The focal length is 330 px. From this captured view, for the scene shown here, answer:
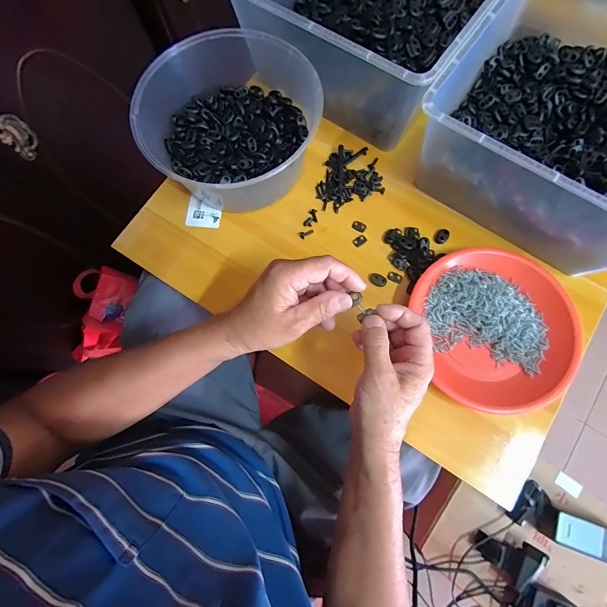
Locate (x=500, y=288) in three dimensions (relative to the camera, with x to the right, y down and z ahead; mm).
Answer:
(241, -18, 407)

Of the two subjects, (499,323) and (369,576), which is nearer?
(369,576)

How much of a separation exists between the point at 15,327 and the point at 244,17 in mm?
707

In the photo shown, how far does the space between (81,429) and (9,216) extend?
45.8 cm

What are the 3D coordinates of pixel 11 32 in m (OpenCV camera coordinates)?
(-0.391, -0.363, 0.445)

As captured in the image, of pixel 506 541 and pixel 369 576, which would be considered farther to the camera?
pixel 506 541

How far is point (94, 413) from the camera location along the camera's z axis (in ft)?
1.064

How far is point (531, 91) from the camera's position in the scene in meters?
0.443

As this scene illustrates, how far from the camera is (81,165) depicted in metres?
0.624

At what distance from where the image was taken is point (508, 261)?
421 mm

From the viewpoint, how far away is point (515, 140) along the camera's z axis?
43.7 cm

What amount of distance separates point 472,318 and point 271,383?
0.690 metres

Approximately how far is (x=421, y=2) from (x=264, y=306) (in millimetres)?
469

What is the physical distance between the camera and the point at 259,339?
30.5cm

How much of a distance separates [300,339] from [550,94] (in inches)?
18.20

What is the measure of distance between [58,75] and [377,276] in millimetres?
558

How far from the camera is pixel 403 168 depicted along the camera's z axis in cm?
47.8

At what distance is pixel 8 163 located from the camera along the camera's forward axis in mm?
510

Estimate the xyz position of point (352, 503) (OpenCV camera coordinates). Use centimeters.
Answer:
(4.6, 19.1, 31.7)

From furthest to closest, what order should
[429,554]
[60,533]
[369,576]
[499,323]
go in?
[429,554], [499,323], [369,576], [60,533]

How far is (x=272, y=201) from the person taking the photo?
46.2 cm

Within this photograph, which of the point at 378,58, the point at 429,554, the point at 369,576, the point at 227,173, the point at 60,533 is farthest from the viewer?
the point at 429,554

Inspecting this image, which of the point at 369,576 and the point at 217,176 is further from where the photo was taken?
the point at 217,176
